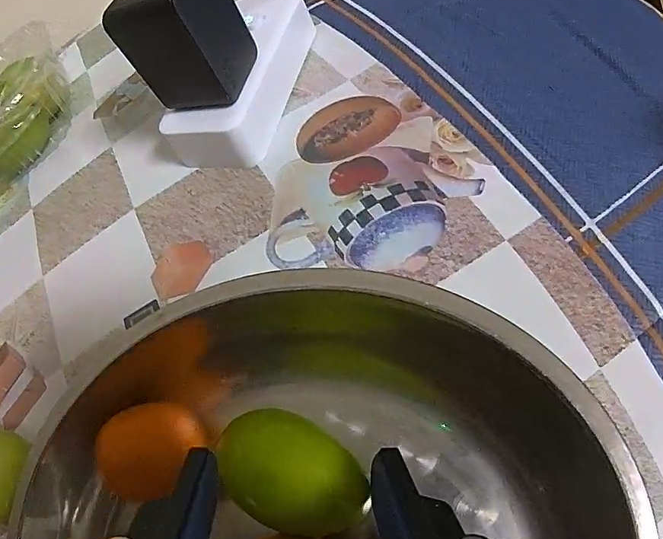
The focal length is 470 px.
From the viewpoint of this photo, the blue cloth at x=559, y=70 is 214 mm away.
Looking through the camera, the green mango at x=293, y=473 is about 101 mm away.
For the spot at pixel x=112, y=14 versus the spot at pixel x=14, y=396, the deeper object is the spot at pixel x=14, y=396.
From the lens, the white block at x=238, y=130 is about 202 mm away.
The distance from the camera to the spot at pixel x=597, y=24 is 227 mm.
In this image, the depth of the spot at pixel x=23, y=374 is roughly 199 mm.
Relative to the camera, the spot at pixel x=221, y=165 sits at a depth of 225 mm.
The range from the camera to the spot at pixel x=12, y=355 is 206 mm.
